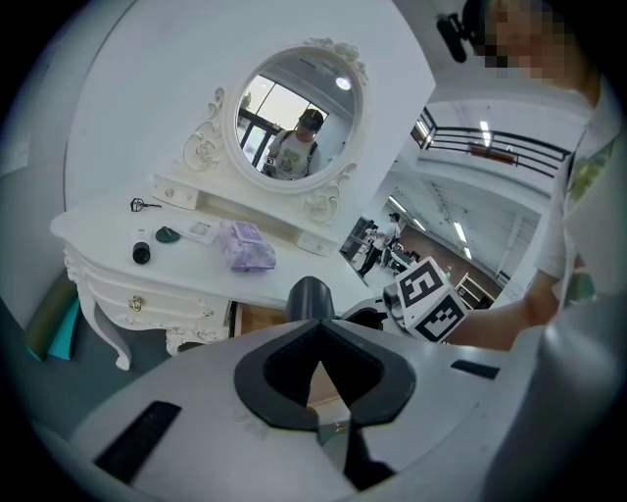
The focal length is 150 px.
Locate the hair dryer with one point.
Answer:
(311,297)

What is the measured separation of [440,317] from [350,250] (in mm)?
3941

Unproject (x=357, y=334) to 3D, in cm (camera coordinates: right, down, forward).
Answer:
(2.6, 5.3, 8.2)

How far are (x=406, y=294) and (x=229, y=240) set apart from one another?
0.335 metres

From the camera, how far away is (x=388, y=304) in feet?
0.635

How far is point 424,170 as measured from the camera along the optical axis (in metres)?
2.211

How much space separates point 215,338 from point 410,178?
4.071m

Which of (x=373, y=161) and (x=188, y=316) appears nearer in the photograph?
(x=188, y=316)

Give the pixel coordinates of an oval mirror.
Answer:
(295, 128)

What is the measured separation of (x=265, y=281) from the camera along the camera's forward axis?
327 millimetres

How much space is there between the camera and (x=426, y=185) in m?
2.687

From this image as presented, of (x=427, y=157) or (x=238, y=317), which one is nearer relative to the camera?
(x=238, y=317)

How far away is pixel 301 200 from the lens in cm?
60.9

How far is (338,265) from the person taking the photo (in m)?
0.645

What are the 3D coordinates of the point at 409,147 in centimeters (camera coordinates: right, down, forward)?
(172.8, -188.5, 215.6)

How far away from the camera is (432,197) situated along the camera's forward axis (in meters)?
2.914

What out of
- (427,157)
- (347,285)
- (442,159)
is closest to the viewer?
(347,285)

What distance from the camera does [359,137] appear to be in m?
0.540

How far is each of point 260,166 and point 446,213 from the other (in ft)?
15.176
